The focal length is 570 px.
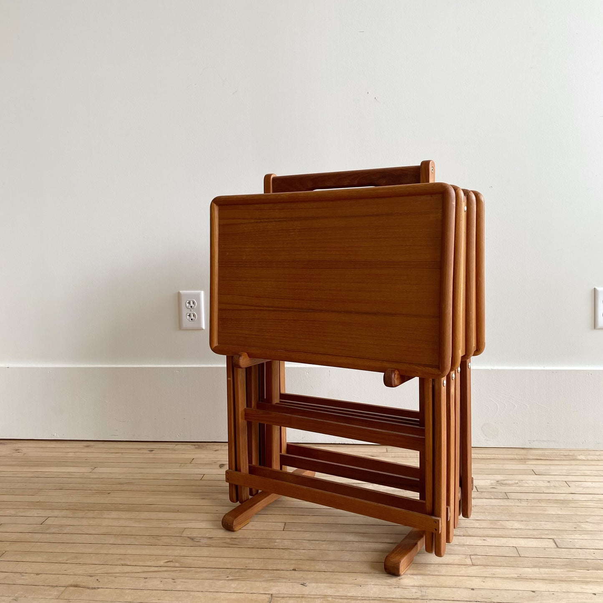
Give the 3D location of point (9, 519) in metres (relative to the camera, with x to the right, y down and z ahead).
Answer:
(-0.61, 0.45, 1.18)

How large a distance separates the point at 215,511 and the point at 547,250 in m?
1.05

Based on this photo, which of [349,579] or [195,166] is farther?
[195,166]

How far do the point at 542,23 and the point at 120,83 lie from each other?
1.14 m

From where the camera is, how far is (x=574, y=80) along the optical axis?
1459 millimetres

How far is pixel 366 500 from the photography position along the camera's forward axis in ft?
3.42

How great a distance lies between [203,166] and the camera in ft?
5.24

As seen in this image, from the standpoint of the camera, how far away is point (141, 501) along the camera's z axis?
1.26m

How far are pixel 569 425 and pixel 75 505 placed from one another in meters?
1.24

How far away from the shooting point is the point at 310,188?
45.4 inches

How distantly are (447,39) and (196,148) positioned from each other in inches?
28.7

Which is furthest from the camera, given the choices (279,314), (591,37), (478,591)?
(591,37)

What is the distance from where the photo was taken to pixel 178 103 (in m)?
1.59

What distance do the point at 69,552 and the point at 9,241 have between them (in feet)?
3.29

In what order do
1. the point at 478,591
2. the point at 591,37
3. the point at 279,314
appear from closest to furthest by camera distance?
the point at 478,591
the point at 279,314
the point at 591,37

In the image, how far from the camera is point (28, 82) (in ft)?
5.37

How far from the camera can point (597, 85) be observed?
1456mm

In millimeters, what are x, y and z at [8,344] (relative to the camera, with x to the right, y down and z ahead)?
(-875, 128, 1699)

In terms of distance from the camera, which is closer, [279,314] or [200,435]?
[279,314]

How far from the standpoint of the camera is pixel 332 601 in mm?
882

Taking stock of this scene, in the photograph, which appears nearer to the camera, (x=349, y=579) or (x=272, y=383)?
(x=349, y=579)

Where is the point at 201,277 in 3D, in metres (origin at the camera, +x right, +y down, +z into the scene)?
(-0.28, -0.07, 1.61)

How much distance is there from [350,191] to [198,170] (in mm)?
752
